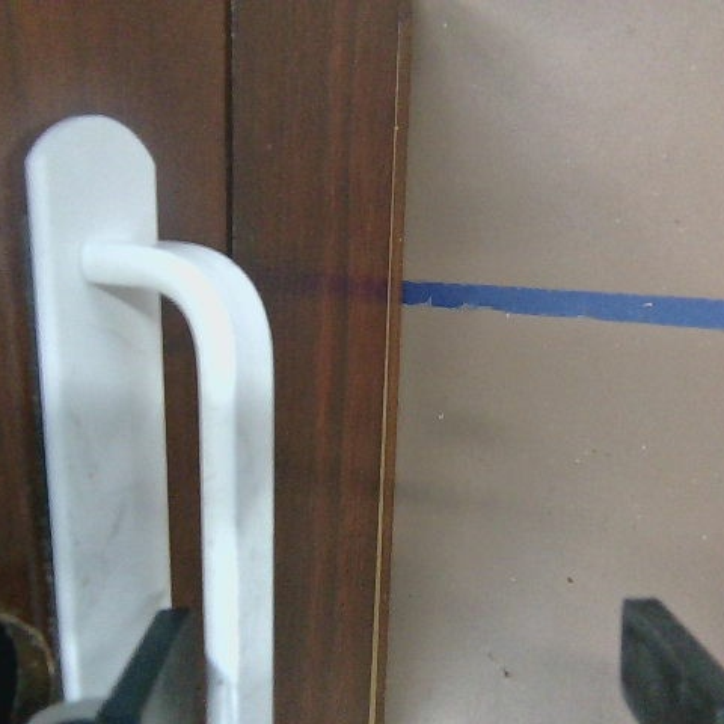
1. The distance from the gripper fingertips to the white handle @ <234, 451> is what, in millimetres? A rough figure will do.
69
